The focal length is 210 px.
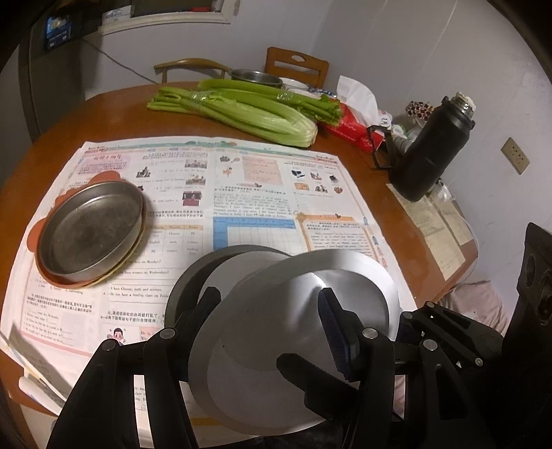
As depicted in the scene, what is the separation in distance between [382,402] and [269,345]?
91 millimetres

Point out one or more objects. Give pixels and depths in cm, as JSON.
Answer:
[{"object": "red tissue pack", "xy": [352, 128], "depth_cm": 46.0}, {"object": "steel plate", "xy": [91, 231], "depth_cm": 17.3}, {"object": "black flask", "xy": [431, 152], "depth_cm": 33.0}, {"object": "shiny steel bowl", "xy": [293, 332], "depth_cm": 12.9}, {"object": "steel pot", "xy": [257, 76], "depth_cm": 54.0}, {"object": "round wooden table", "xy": [114, 114], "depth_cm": 35.0}]

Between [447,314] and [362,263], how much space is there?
0.093 meters

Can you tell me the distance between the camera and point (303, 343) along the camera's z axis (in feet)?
0.428

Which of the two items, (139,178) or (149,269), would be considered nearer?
(149,269)

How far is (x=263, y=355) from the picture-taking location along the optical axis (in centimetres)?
12.1

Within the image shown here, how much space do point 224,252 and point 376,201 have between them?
321 millimetres

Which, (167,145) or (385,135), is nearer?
(167,145)

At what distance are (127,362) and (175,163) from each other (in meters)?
0.298

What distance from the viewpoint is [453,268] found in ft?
1.130

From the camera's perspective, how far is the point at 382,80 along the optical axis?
0.732 metres

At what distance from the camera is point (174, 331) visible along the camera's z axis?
0.076 meters

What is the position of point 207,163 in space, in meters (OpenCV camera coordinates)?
(-0.101, -0.114, 0.310)

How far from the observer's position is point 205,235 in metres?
0.237

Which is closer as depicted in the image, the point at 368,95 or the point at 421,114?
the point at 368,95

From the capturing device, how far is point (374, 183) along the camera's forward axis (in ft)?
1.366

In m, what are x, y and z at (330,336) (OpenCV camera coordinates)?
(0.027, 0.046, 0.088)

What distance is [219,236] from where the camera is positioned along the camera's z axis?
0.791ft
